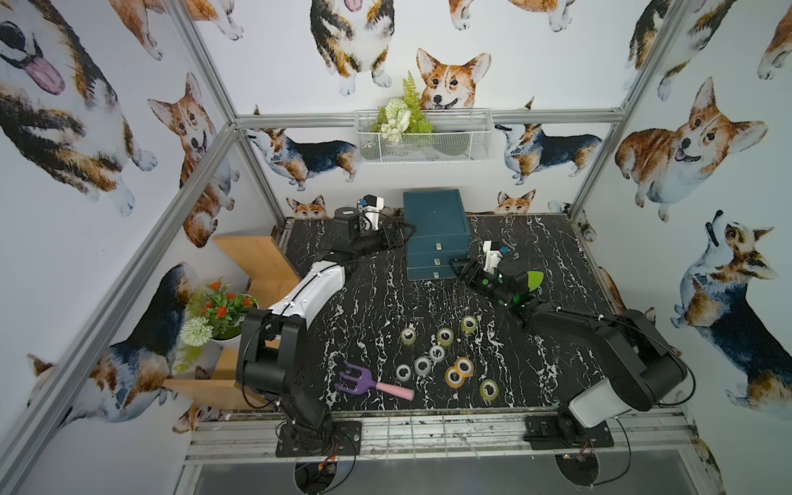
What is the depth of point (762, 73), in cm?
59.9
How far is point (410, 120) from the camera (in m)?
0.81
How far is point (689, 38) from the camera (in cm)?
75.0
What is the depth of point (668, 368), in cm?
46.8
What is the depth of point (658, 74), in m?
0.84
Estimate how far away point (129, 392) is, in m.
0.59
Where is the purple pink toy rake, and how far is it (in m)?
(363, 383), 0.838 m
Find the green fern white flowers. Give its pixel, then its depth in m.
(398, 117), 0.808 m
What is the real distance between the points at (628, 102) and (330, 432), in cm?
119.6
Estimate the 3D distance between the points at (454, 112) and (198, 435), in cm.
111.7
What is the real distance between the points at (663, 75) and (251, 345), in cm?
115.8
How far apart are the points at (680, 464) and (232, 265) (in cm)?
125.7
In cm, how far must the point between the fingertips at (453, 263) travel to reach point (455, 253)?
8.5
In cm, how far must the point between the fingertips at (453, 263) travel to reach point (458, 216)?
15.5
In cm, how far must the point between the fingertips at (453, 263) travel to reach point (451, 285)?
18.3
